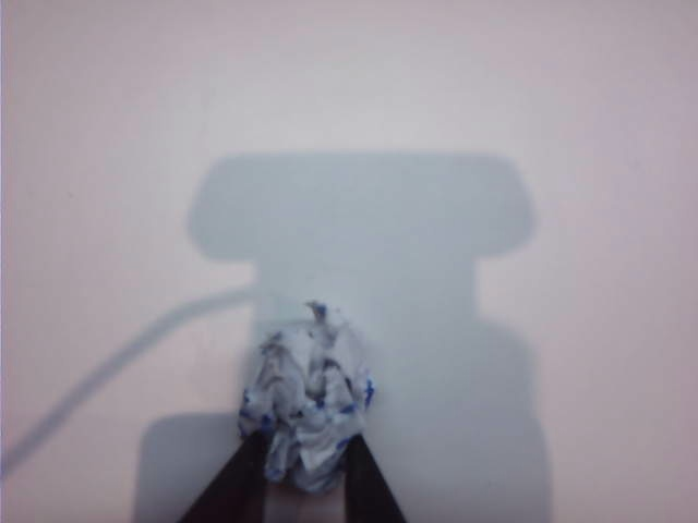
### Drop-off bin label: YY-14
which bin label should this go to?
It should go to the bin labelled YY-14.

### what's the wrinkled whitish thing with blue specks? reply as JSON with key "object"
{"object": "crumpled paper ball"}

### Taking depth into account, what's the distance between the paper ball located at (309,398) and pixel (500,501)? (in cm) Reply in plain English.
Around 5.4 centimeters.

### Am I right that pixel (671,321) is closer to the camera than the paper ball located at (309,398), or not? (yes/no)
No.

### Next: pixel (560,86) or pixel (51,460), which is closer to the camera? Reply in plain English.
pixel (51,460)

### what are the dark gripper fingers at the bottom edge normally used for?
They're used to grasp and hold objects.

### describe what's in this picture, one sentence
A crumpled white wad with blue marks sits by the dark gripper tips at the bottom, over a pale plain surface with a large soft shadow across it.

